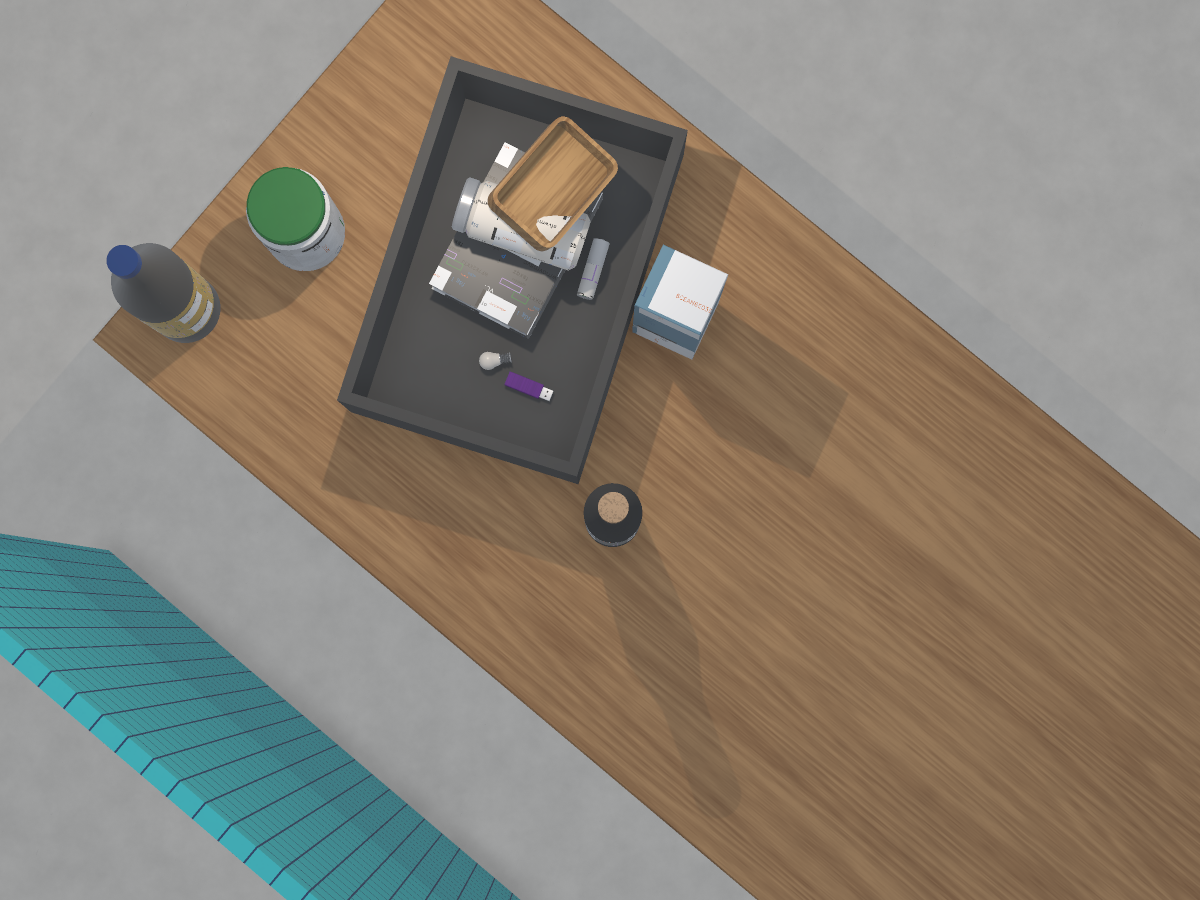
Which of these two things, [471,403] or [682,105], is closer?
[471,403]

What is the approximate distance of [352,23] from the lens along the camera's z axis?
10.394 ft

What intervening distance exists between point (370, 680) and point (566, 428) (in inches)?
37.38

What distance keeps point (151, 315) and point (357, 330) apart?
0.867ft

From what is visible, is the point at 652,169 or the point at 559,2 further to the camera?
the point at 559,2

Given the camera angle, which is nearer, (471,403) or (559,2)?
(471,403)

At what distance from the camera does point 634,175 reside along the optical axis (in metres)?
2.285

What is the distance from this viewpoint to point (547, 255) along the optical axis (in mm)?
2195

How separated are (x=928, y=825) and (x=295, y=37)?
1.614 metres

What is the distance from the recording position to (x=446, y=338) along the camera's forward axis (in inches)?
89.38

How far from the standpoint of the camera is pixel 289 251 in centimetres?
215.5

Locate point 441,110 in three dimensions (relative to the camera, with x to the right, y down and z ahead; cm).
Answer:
(-16.5, -35.4, 217.3)

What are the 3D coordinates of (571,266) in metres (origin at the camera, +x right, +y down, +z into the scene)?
(-0.030, -0.194, 2.203)

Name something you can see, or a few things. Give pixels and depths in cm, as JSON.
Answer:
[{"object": "bottle", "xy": [612, 514], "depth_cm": 202.5}, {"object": "USB stick", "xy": [528, 386], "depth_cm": 225.7}]

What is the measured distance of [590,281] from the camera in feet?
7.404

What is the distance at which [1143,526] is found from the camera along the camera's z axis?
7.394 ft

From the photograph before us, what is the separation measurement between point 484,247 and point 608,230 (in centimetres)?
14.0

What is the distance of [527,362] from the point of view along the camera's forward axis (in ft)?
7.440
